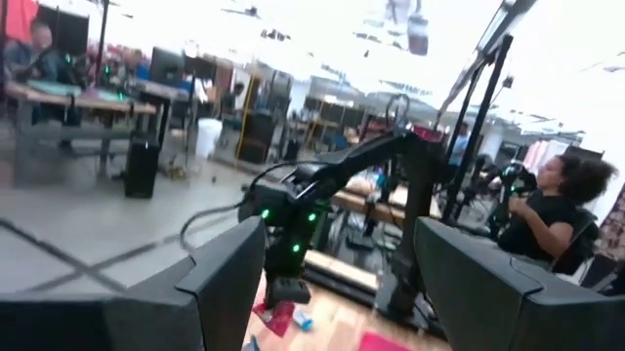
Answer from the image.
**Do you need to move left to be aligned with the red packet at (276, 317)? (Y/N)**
Y

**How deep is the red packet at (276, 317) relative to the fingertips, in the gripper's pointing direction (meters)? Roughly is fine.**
0.29 m along the approach axis.

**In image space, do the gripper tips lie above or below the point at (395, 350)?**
The gripper tips appear above the point at (395, 350) in the picture.

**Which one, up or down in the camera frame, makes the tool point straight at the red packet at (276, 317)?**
Nudge it down.

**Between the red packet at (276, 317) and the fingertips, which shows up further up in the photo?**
In the photo, the fingertips appear further up.

